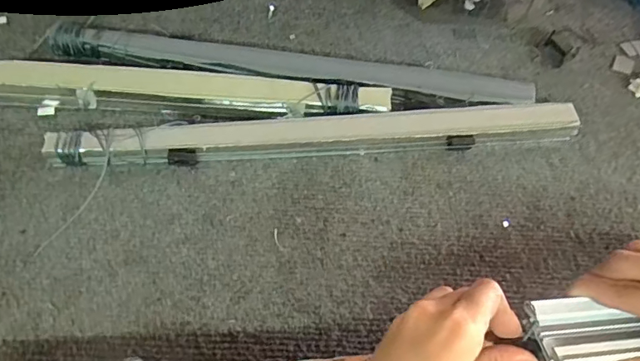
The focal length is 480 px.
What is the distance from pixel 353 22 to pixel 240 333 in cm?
30.1

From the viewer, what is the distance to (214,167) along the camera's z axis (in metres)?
0.364

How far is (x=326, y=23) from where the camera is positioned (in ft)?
1.483

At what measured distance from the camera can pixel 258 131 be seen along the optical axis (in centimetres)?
36.1

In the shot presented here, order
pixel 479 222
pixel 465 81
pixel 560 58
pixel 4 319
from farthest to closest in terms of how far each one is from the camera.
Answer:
1. pixel 560 58
2. pixel 465 81
3. pixel 479 222
4. pixel 4 319

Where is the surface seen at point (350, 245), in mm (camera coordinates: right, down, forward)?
(21, 46, 338)

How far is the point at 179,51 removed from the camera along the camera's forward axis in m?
0.397

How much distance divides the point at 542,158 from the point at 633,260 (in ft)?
0.473

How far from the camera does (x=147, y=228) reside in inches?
13.18

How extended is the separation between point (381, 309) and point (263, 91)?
0.628 feet

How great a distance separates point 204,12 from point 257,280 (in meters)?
0.266

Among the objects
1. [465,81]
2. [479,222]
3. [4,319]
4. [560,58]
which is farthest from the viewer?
[560,58]

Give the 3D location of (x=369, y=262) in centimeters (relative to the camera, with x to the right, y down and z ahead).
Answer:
(3.4, 5.7, 33.2)

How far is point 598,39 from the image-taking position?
0.455m

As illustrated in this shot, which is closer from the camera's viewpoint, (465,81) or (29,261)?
(29,261)

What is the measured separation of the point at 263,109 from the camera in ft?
1.269

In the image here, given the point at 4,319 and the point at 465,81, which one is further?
the point at 465,81

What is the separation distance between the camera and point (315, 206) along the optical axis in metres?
0.352

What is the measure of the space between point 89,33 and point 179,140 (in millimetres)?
135

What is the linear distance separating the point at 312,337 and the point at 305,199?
10.0 cm

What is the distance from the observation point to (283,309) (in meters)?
0.312

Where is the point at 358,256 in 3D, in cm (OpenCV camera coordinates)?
(2.7, 5.3, 33.4)

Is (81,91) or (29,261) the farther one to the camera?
(81,91)
